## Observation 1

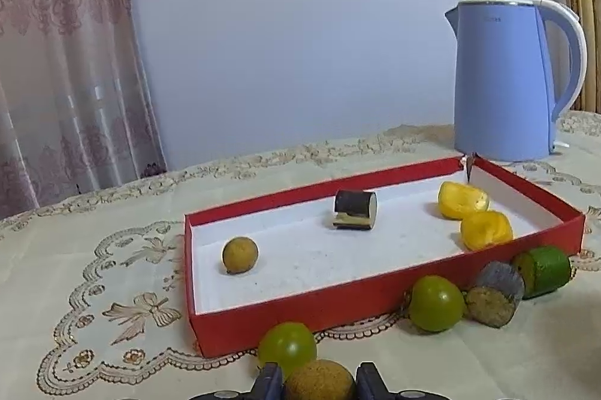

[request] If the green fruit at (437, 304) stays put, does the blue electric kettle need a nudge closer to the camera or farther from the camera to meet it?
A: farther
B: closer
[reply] B
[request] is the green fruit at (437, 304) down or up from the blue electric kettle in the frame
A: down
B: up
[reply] A
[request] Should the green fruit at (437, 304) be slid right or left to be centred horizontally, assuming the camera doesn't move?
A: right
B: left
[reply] B
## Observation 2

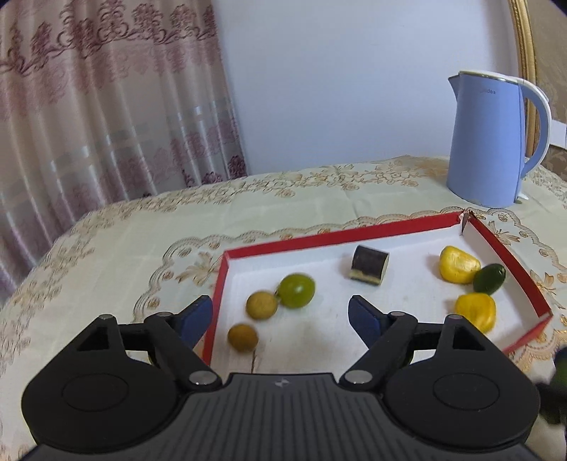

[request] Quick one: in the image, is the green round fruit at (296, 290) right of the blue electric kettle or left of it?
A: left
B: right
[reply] A
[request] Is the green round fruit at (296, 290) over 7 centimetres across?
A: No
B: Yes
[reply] A
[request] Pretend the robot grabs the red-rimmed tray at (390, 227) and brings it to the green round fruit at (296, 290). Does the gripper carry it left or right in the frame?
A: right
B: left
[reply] B
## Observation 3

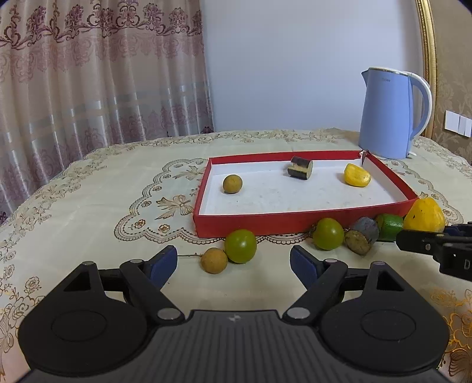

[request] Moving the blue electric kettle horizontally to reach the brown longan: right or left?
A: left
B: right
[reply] A
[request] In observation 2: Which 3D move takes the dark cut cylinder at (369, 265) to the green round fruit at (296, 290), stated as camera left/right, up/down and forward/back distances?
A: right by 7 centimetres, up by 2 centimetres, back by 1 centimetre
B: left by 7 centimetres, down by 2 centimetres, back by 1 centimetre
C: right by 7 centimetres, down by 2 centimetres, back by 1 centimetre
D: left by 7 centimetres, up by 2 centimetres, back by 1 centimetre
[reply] B
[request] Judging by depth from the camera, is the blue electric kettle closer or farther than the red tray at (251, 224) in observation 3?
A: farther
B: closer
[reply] A
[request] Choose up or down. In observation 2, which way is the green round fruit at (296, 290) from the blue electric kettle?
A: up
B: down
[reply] B
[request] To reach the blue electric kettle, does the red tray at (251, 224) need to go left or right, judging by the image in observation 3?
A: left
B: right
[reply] B
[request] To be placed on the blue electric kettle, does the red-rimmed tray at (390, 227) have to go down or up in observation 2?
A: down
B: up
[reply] B
